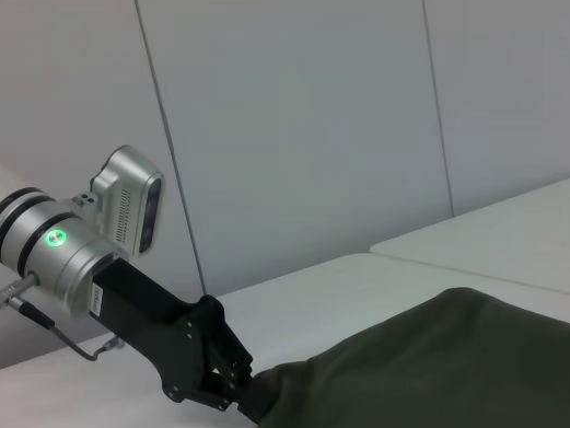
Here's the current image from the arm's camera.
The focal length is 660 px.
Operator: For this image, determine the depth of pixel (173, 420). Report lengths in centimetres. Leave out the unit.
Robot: 49.1
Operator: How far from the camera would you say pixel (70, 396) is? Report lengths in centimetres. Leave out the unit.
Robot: 57.5
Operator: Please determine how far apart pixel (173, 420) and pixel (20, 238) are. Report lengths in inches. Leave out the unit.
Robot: 6.8
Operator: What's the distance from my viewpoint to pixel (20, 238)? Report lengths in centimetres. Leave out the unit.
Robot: 44.1
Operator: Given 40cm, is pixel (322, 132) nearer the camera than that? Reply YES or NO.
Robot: NO.
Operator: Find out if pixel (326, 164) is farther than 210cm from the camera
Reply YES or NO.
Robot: NO.
